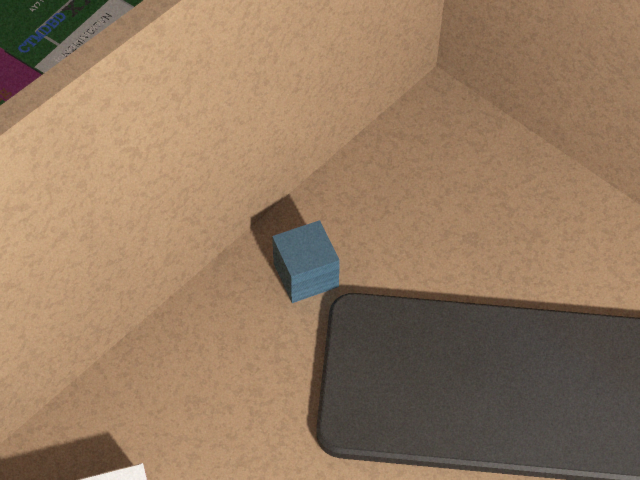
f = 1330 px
Tell which is farther away: point (52,47) or the block seen at (306,261).
Point (52,47)
How much farther from the camera is point (510,353) than point (14,180) in inches?
Approximately 4.6 inches
camera to point (84,381) distance pls
(in inches)
Approximately 22.1 inches
For this image, determine the depth of point (133,201). (in inches)
Approximately 20.2 inches
The block seen at (306,261) to point (459,440), how far in inches?
Approximately 3.9 inches
In this picture, how far from the camera is point (553,427) in inches?
Approximately 21.4 inches
Find the distance between point (459,440) and the camera. (in inches)
Approximately 21.2 inches
If you measured straight from point (52,47) to point (14,180) with a ruler, what would you get in inches?
Approximately 44.5 inches
